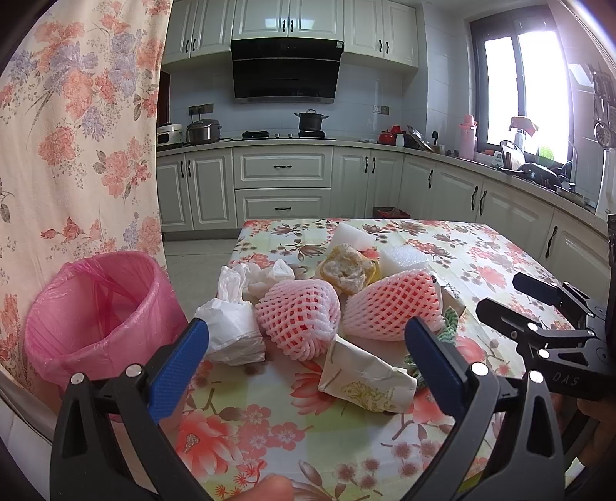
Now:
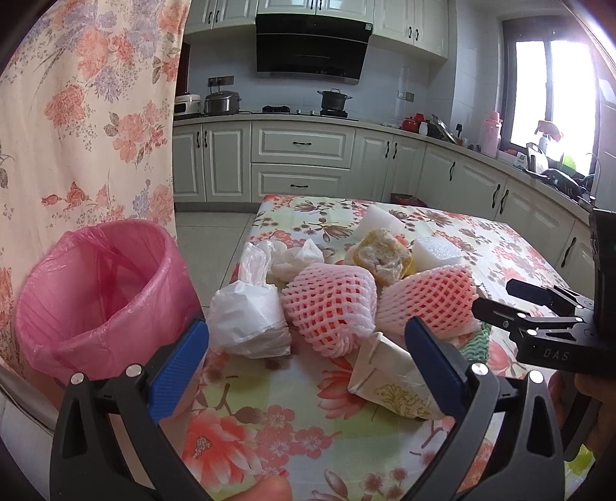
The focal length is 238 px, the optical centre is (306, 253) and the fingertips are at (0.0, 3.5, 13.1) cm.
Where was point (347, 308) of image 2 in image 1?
[307, 315]
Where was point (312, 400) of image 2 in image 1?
[286, 399]
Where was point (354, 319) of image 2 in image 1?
[313, 324]
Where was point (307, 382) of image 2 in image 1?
[281, 383]
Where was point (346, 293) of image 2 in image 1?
[306, 303]
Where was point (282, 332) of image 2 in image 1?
[254, 340]
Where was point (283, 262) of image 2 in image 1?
[257, 281]
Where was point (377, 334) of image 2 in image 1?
[334, 336]
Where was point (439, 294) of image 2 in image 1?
[398, 297]
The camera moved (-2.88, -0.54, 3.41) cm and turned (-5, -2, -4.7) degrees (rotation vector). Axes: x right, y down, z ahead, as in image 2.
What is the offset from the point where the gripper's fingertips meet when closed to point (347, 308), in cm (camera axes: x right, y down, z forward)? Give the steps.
In image 1: (307, 315)
Lens distortion: small
Corrected for the turn = (307, 315) rotated by (5, 2, 4.7) degrees = (311, 294)
Parallax in x = 311 − 347 = -36 px
Pixels from centre = 311 − 306 = 5 px
Depth = (focal length × move right − pixels from centre × move ahead) ÷ parallax = (238 × (-2.88) − 5 × 3.41) ÷ (-36) = (-685.44 − 17.05) ÷ (-36) = -702.49 ÷ (-36) = 19.5 cm
Right of the camera ≈ 3.5 cm
Down from the camera ≈ 4.6 cm
Offset = (right, down, depth) − fingertips = (3.5, 4.6, 19.5) − (0.0, 3.5, 13.1) = (3.5, 1.1, 6.4) cm
Is that point where the fingertips would close? no
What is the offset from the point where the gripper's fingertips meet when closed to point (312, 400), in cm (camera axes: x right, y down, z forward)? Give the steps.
In image 1: (286, 399)
Lens distortion: noticeable, but triangulation still works here
Corrected for the turn = (286, 399) rotated by (5, 2, 4.7) degrees = (285, 370)
Parallax in y = 370 − 400 = -30 px
Pixels from centre = 370 − 253 = 117 px
Depth = (focal length × move down − pixels from centre × move ahead) ÷ parallax = (238 × (-0.54) − 117 × 3.41) ÷ (-30) = (-128.52 − 398.97) ÷ (-30) = -527.49 ÷ (-30) = 17.6 cm
Right of the camera ≈ 0.5 cm
Down from the camera ≈ 12.6 cm
Offset = (right, down, depth) − fingertips = (0.5, 12.6, 17.6) − (0.0, 3.5, 13.1) = (0.5, 9.1, 4.5) cm
Is that point where the fingertips would close? no
